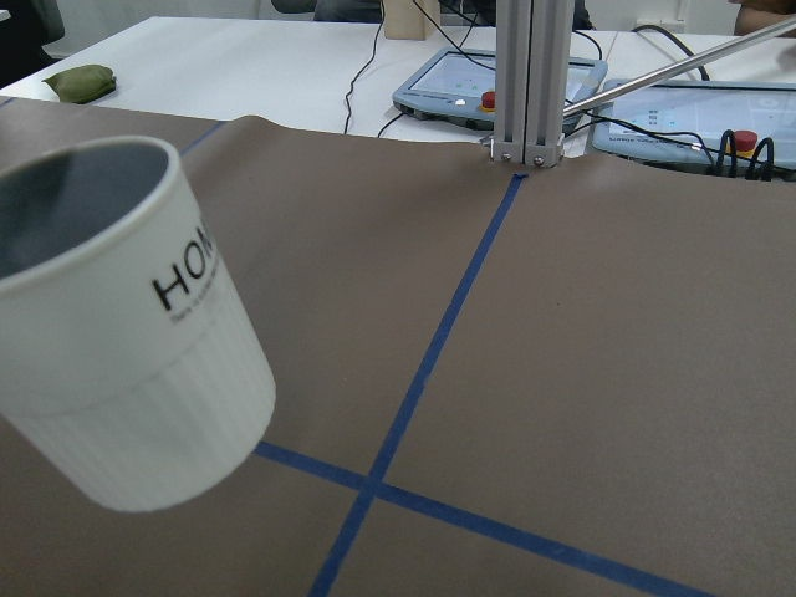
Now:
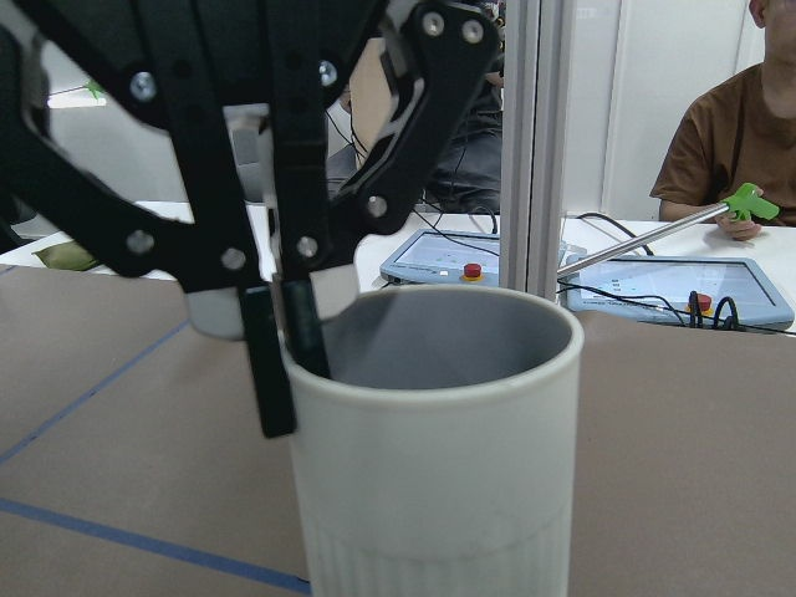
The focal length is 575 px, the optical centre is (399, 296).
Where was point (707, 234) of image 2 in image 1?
[783, 52]
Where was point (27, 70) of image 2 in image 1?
out of view
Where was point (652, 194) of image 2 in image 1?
[730, 1]
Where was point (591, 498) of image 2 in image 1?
[541, 366]
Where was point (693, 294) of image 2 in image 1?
[727, 132]
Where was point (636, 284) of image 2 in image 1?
[676, 116]
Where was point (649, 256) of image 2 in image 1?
[702, 81]
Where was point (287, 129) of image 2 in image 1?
out of view
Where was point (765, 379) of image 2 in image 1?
[779, 240]
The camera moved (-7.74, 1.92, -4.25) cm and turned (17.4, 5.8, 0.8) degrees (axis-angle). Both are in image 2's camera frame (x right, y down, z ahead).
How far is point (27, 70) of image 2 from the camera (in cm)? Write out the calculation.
In image 1: out of view, so can't triangulate
Depth ≈ 12.9 cm
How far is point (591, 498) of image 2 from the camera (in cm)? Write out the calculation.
In image 1: (541, 366)
Lens distortion: small
With the camera's turn undone = (541, 366) rotated by (-17.4, -5.8, -0.8) degrees = (492, 551)
Disparity in x = 492 − 591 = -99 px
Pixels from centre = 492 − 399 = 93 px
Depth = (focal length × move right − pixels from centre × move ahead) ÷ disparity = (575 × (-7.74) − 93 × (-4.25)) ÷ (-99) = (-4450.5 − (-395.25)) ÷ (-99) = -4055.25 ÷ (-99) = 41.0 cm
